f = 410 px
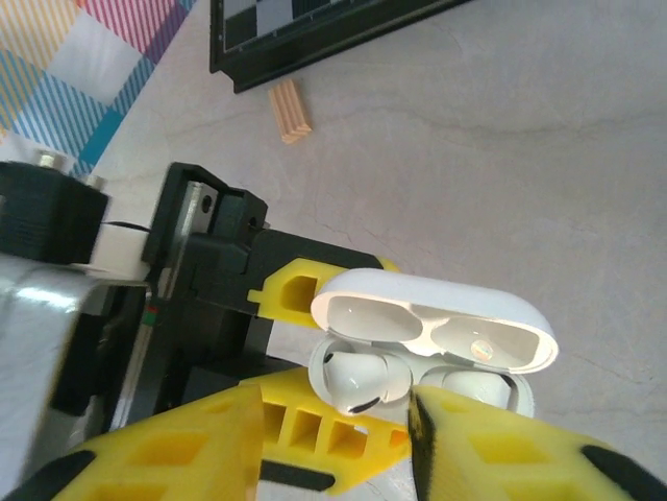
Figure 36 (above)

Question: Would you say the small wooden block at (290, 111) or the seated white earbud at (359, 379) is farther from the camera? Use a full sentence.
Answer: For the small wooden block at (290, 111) versus the seated white earbud at (359, 379), the deeper object is the small wooden block.

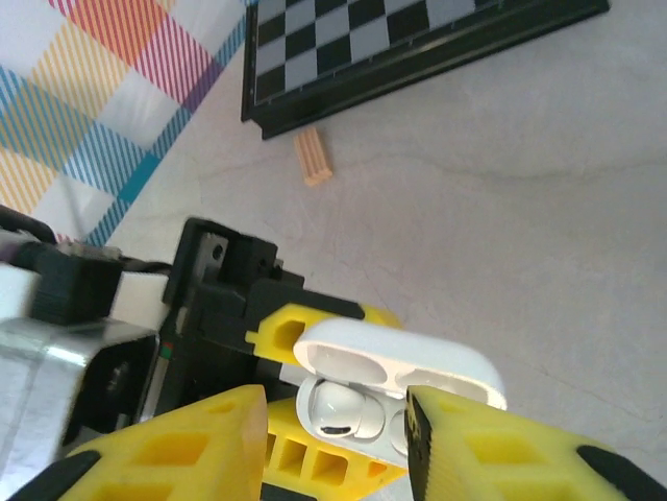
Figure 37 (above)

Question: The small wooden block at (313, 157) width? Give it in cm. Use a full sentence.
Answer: The small wooden block at (313, 157) is roughly 3.1 centimetres across.

